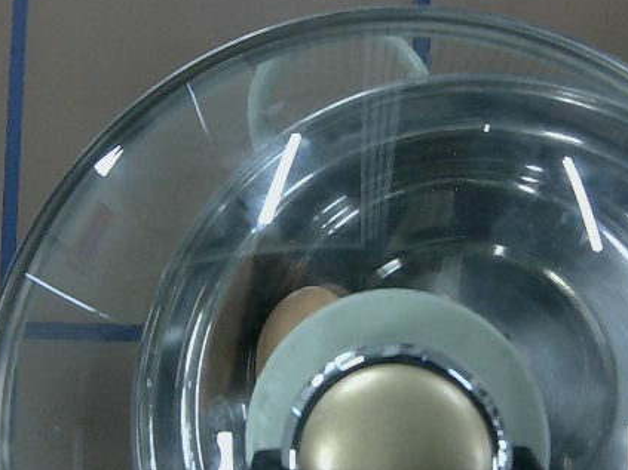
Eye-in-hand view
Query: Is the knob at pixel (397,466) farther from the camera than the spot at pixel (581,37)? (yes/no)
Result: No.
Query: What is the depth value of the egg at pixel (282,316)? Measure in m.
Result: 0.272 meters.
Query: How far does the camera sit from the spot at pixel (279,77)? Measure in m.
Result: 0.218 meters.
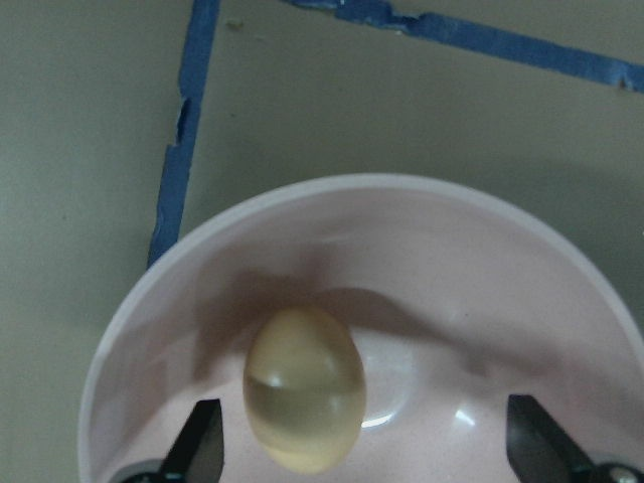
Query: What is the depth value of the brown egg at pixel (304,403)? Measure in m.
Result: 0.149 meters.
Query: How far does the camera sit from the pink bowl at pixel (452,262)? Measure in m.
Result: 0.156 meters.
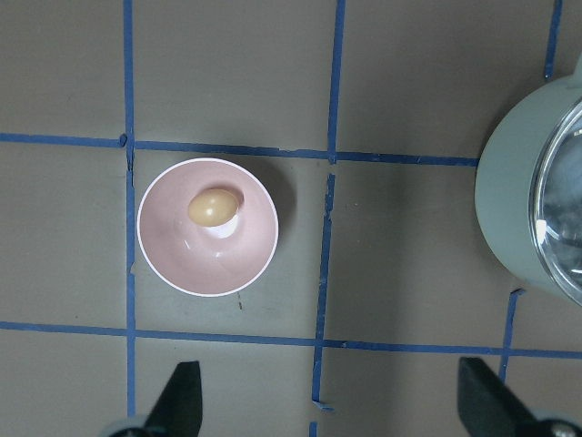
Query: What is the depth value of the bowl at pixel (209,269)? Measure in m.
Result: 0.489 meters.
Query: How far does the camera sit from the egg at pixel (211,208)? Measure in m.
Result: 0.469 meters.
